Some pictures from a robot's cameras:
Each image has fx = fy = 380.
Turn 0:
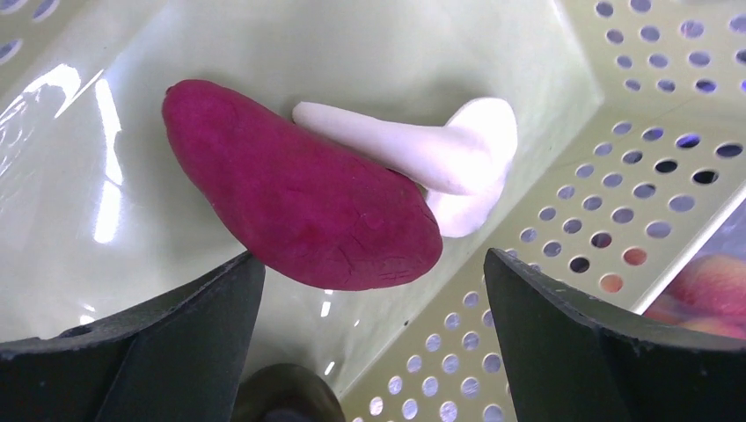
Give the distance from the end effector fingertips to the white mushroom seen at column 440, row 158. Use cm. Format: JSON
{"estimate_cm": 4.6}
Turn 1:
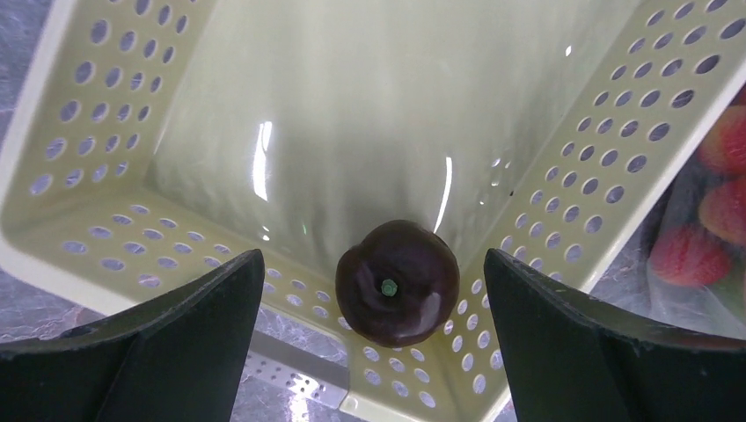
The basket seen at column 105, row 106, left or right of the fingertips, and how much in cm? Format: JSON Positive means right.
{"right_cm": -10.5}
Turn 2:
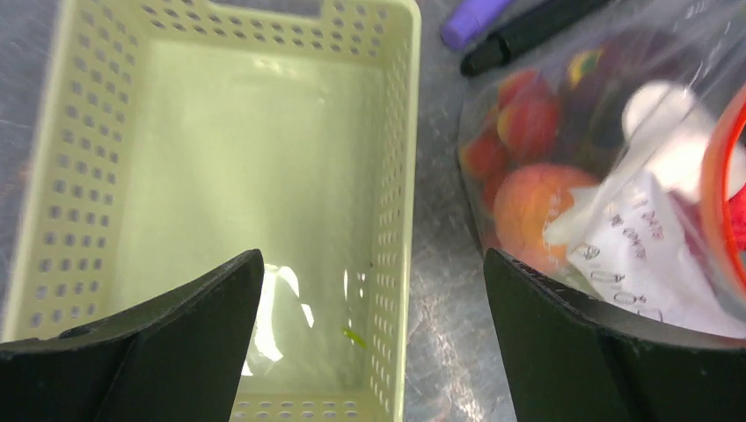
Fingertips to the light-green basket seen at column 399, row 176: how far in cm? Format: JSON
{"estimate_cm": 10.5}
